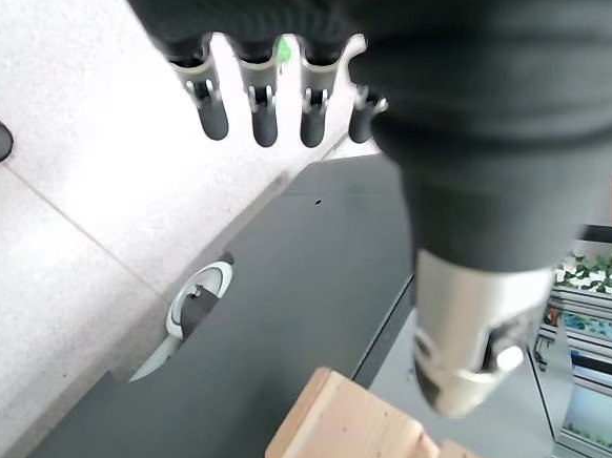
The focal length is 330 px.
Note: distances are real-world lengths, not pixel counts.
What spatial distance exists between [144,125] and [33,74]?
0.15 meters

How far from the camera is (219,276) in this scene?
0.53 meters

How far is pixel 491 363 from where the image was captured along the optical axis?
7.1 cm

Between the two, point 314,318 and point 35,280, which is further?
point 35,280

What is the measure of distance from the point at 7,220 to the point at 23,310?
0.13 meters

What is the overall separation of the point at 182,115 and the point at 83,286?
1.094 ft

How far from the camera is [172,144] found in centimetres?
59.2

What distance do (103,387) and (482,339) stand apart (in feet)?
1.75

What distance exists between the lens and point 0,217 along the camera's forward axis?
1.476 ft

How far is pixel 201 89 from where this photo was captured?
5.44 inches

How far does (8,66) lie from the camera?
1.509ft

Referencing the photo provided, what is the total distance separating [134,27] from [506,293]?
2.228 ft

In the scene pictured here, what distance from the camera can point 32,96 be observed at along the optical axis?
476mm

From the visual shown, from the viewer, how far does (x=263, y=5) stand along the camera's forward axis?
0.07 metres

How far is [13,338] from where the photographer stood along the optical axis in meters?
0.45

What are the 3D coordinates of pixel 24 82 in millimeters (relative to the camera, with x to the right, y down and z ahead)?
(-395, -205, 470)

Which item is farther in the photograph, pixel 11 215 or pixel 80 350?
pixel 80 350

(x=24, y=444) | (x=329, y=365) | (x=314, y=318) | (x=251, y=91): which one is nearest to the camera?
(x=251, y=91)

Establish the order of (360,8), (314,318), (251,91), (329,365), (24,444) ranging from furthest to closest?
(24,444), (314,318), (329,365), (251,91), (360,8)

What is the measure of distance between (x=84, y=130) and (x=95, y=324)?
30.2 cm

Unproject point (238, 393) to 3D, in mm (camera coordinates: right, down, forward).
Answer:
(-68, 164, 316)

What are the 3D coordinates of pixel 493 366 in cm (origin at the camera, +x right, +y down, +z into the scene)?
(4.2, 3.1, 7.2)

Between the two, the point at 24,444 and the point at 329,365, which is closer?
the point at 329,365
